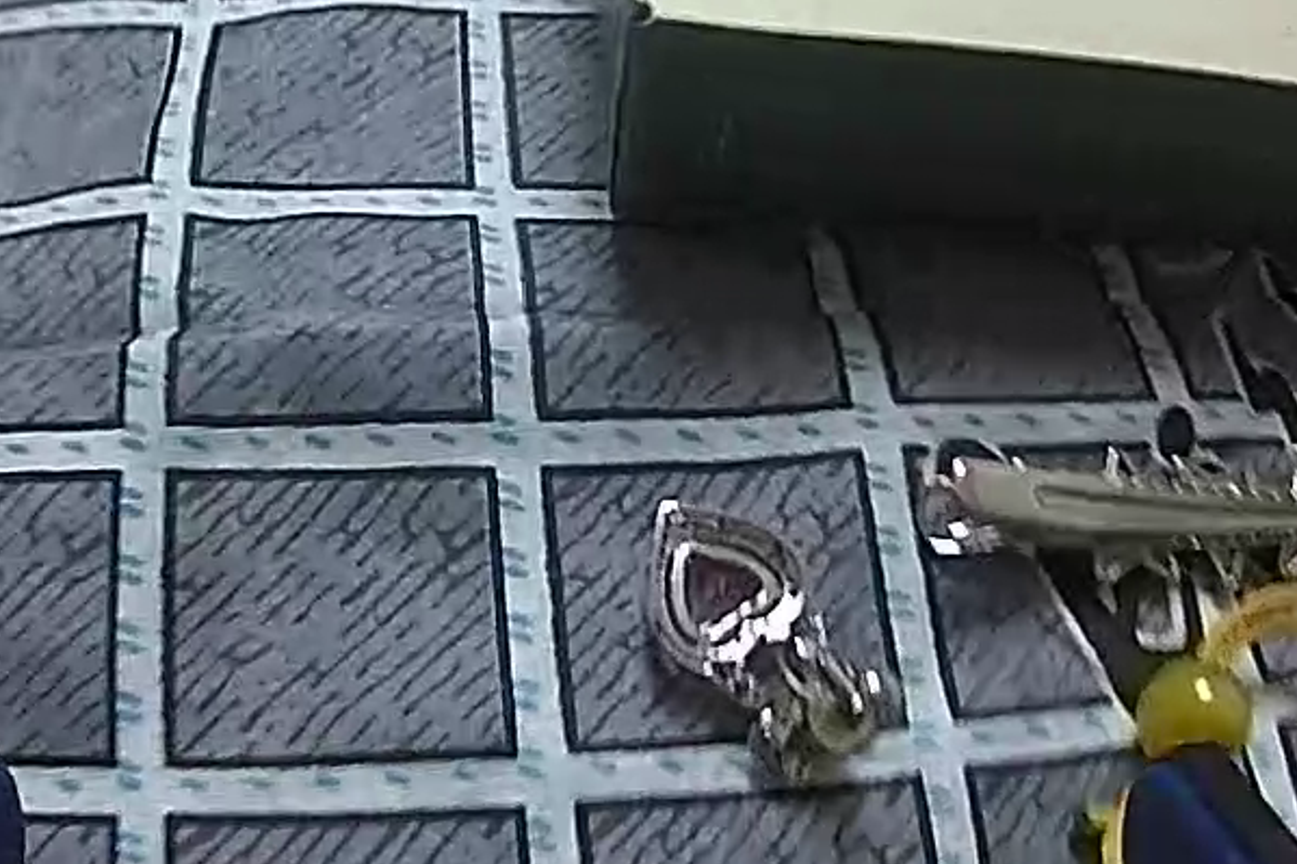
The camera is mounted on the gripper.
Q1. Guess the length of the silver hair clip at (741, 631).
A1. ~35mm

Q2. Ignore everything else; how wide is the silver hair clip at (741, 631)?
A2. ~16mm

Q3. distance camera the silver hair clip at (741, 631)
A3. ~146mm

